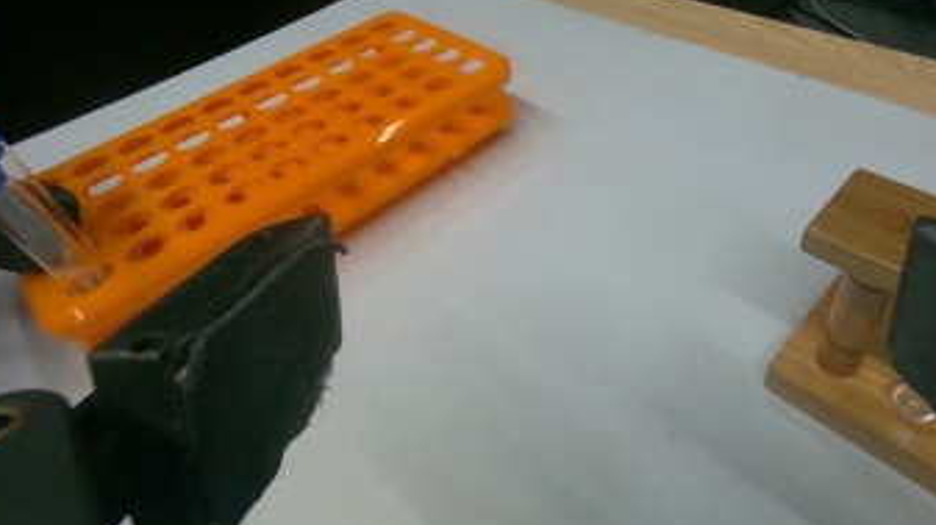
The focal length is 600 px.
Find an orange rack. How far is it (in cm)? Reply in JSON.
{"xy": [312, 140], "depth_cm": 30.0}
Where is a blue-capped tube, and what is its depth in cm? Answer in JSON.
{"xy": [6, 193], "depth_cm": 20.9}
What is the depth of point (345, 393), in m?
0.247
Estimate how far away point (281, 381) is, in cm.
7.2
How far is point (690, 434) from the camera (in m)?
0.217
